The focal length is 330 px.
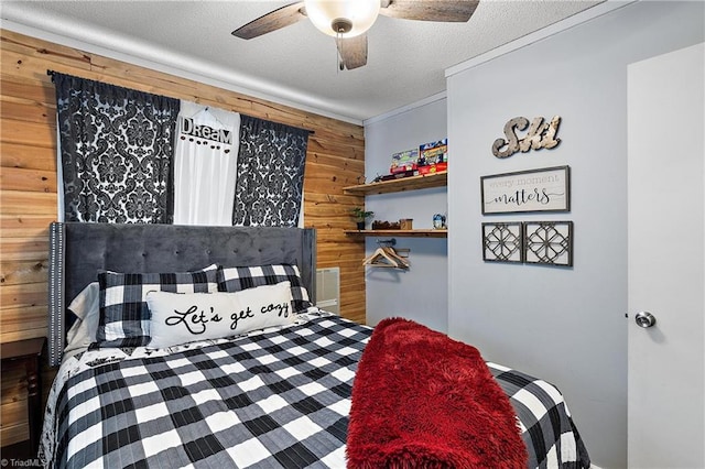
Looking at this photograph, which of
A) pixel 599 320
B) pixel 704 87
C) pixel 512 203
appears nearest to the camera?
pixel 704 87

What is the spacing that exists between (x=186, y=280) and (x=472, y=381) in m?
1.79

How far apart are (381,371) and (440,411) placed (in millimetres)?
294

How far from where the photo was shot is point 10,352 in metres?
1.73

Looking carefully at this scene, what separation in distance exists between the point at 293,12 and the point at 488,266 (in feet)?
6.16

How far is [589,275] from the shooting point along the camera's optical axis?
1835mm

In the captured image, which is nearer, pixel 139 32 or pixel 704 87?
pixel 704 87

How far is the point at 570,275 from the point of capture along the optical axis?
191 cm

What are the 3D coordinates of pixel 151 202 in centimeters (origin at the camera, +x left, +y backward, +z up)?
(140, -231, 23)

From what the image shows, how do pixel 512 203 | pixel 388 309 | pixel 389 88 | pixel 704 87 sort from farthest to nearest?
1. pixel 388 309
2. pixel 389 88
3. pixel 512 203
4. pixel 704 87

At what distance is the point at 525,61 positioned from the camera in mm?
2100

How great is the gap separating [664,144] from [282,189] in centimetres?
251

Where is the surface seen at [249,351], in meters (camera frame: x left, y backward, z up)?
(0.55, -1.76, -0.62)

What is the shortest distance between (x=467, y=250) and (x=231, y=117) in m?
2.14

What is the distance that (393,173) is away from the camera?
3.23 metres

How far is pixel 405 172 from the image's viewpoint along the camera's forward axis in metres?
2.99

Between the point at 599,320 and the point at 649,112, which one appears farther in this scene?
the point at 599,320

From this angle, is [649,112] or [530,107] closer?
[649,112]

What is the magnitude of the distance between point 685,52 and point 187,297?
8.69 ft

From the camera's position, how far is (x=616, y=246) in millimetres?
1744

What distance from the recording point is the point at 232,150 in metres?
2.72

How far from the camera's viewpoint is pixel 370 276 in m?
3.69

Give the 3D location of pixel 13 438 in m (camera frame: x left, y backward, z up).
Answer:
(1.96, -1.92, -1.18)
